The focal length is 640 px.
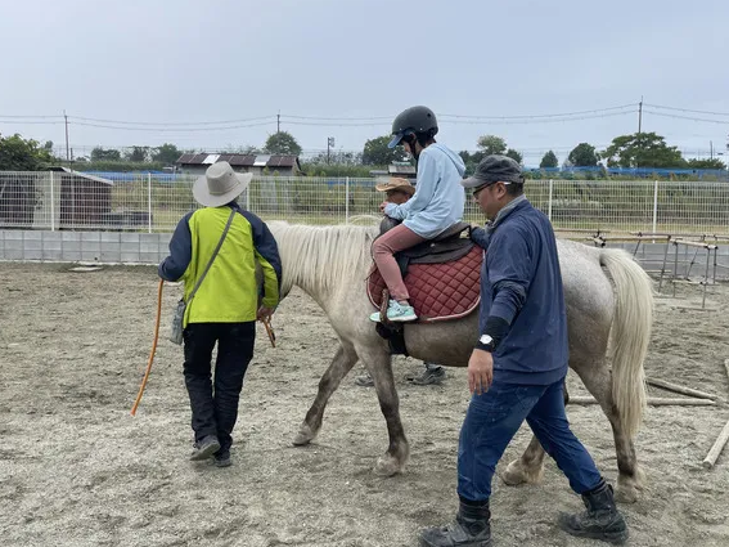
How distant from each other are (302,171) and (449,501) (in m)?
30.0

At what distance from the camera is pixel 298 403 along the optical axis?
17.0ft

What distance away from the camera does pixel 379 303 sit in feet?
12.3

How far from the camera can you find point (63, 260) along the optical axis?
45.9 ft

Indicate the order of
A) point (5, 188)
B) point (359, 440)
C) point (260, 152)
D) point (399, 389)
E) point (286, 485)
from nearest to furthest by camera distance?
1. point (286, 485)
2. point (359, 440)
3. point (399, 389)
4. point (5, 188)
5. point (260, 152)

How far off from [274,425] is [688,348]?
16.0 feet

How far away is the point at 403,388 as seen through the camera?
224 inches

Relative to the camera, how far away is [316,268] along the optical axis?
4.14 metres

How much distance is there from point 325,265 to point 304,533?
1651 millimetres

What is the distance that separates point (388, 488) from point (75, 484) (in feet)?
5.83

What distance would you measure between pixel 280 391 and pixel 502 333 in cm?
330

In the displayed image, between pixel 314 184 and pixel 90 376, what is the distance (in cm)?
808

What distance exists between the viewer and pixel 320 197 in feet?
43.5

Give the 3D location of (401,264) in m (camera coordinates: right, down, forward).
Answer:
(0.22, -0.05, 3.76)

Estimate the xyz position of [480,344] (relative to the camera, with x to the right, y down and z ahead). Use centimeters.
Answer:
(48, 29, 261)

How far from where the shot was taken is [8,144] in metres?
17.5

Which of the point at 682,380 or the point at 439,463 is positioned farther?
the point at 682,380

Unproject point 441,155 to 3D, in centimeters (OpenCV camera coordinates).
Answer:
(45, -70, 371)

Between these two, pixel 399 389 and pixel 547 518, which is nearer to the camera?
pixel 547 518

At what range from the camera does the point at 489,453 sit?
2.85m

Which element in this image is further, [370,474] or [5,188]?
[5,188]

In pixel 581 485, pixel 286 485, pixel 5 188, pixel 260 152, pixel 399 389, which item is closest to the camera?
pixel 581 485

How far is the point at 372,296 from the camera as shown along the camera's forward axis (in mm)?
3777
